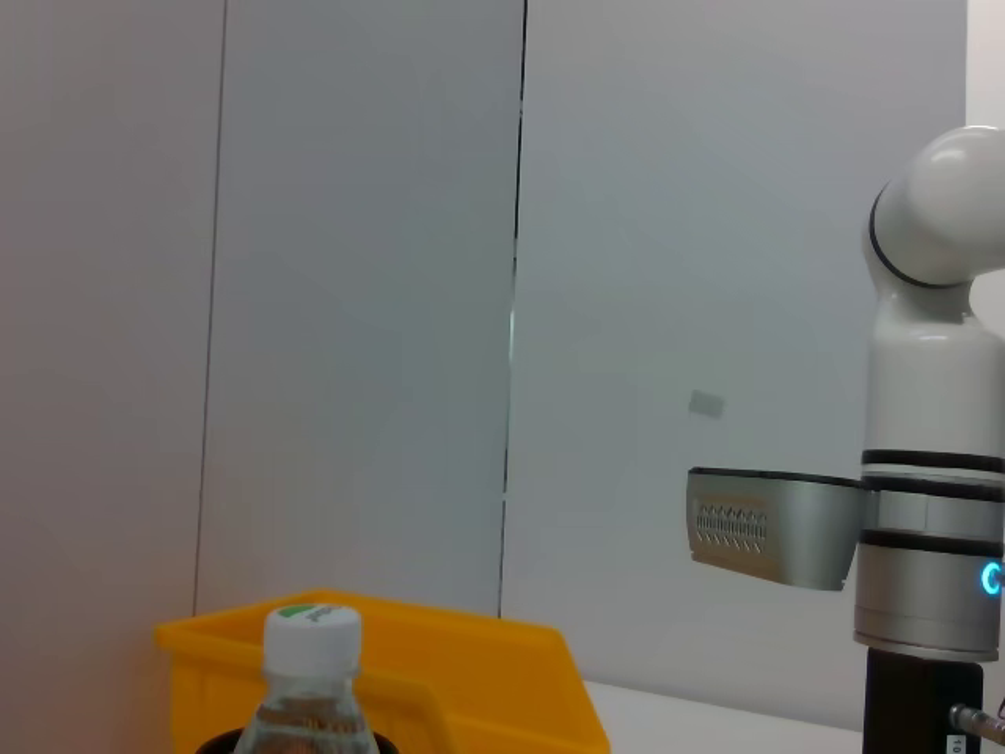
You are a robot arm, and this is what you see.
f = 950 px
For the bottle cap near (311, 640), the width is 3.0 centimeters.
